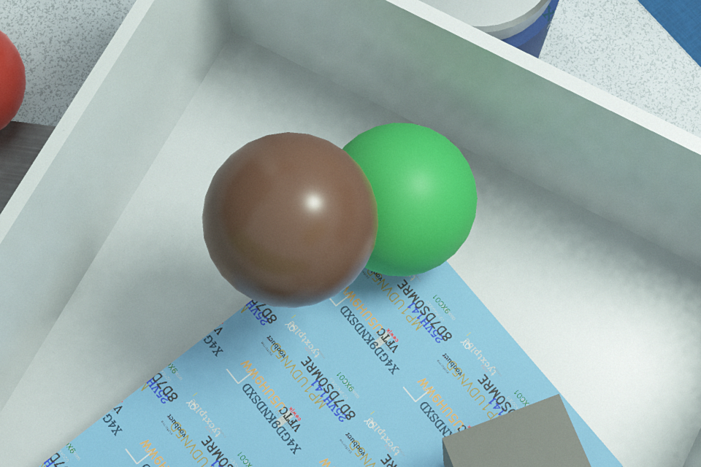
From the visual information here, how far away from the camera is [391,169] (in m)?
0.53

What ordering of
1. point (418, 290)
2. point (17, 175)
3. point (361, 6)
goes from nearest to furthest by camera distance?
point (361, 6) → point (418, 290) → point (17, 175)

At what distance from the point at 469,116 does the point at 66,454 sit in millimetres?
235

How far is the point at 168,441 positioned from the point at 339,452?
75 millimetres

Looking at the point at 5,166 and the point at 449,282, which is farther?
the point at 5,166

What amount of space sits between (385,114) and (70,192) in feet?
0.56

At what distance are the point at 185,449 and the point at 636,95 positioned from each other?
0.918 feet

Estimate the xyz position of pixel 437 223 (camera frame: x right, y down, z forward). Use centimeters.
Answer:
(3.6, -0.4, 53.4)

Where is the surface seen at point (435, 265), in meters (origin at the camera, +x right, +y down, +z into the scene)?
(0.036, 0.014, 0.554)

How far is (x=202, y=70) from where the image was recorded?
631mm

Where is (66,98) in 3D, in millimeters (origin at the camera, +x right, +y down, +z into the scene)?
(-141, -67, 641)

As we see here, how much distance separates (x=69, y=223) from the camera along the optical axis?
558mm

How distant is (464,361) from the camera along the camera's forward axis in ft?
1.89

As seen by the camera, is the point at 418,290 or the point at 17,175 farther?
the point at 17,175

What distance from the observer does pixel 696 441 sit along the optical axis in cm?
58.7

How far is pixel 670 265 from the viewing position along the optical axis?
61.6 cm

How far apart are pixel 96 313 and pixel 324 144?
17.1 cm

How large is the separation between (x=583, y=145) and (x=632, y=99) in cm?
9.8

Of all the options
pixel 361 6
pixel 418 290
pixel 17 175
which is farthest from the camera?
pixel 17 175

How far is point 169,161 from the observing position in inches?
24.75

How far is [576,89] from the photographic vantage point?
0.51 meters

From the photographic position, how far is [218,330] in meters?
0.58
